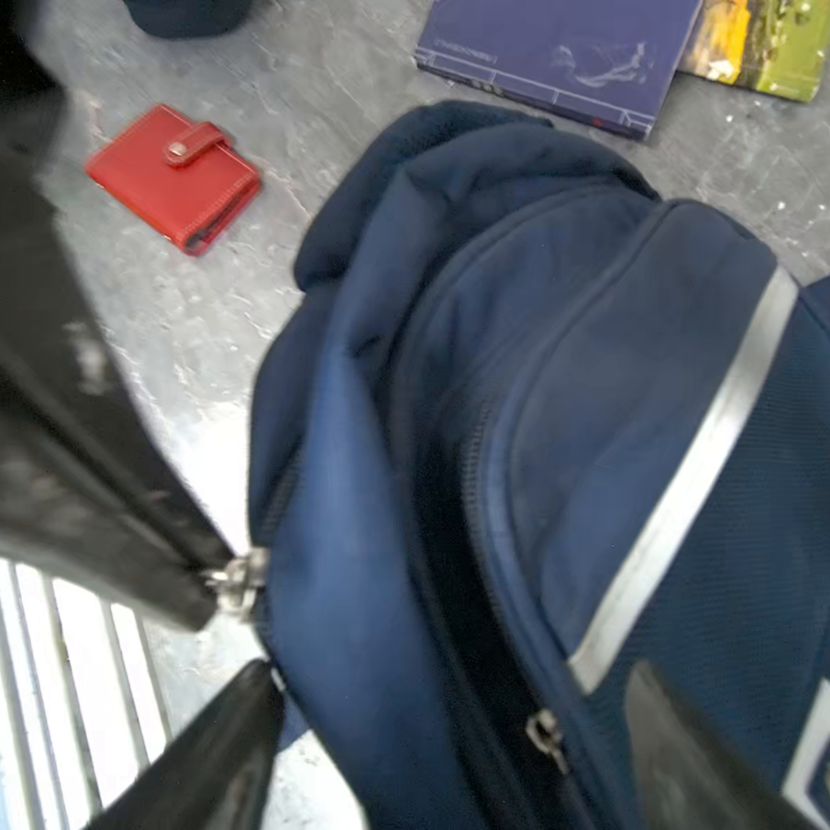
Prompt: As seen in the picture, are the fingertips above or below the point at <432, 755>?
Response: Above.

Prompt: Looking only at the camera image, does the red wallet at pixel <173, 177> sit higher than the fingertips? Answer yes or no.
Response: Yes.

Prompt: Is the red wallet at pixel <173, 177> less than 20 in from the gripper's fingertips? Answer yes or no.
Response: Yes.

